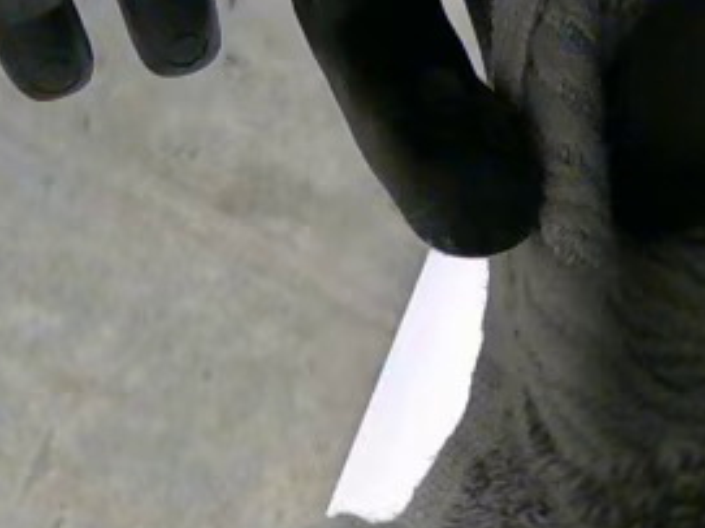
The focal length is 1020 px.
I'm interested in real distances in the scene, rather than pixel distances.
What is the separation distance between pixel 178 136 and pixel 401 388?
0.192 meters

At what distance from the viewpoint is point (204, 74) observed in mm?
612

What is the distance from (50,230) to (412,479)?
0.236 metres

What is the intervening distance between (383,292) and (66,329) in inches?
6.97

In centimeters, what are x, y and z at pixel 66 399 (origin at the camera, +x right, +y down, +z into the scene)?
(-14.2, 6.9, 52.8)

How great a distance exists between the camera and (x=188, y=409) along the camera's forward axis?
0.546 m

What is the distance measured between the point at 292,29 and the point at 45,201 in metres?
0.184

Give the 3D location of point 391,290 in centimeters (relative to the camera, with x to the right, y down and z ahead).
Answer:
(2.4, 1.6, 60.8)

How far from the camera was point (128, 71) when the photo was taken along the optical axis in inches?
23.50

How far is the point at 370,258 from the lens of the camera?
61.0 centimetres

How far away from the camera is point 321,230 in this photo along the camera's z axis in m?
0.605

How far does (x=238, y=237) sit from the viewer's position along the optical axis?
586mm

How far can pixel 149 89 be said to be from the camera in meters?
0.598

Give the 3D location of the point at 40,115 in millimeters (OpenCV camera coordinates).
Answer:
(-162, -77, 571)

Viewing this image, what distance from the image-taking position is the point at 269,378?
566mm

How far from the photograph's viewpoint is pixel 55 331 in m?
0.537
